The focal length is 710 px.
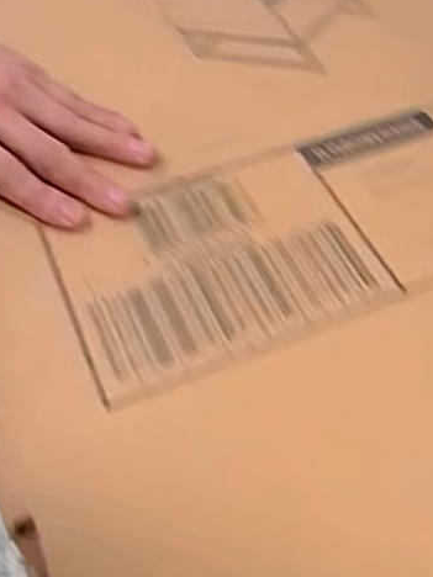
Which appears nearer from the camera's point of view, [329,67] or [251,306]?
[251,306]

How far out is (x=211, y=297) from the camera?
350 millimetres

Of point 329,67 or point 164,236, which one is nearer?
point 164,236

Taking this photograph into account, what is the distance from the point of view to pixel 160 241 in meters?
0.36

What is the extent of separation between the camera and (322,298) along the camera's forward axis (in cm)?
35.4

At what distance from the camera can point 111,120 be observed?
0.39m

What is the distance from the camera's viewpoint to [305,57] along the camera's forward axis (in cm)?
45.1

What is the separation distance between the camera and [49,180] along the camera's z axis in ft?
1.19

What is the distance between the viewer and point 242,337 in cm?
34.0

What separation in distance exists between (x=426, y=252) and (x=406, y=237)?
0.040 feet

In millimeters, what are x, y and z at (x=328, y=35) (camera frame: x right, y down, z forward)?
(76, -171, 465)

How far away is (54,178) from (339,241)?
151mm

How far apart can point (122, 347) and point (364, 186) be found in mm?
161

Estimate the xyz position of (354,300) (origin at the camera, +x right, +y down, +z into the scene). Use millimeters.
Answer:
(66, 4, 354)

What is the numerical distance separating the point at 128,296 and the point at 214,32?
8.18 inches

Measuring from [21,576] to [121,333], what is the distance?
0.643 feet

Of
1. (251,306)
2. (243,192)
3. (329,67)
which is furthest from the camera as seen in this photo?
(329,67)

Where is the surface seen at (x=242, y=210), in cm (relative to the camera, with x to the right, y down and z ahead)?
(1.4, -4.2, 37.8)

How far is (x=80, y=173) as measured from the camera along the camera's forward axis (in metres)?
0.36

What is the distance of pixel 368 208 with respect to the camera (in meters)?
0.39

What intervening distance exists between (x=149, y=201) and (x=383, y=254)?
12.3cm

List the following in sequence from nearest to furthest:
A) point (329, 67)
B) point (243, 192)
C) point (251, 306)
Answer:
point (251, 306), point (243, 192), point (329, 67)

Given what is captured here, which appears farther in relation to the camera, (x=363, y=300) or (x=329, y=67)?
(x=329, y=67)
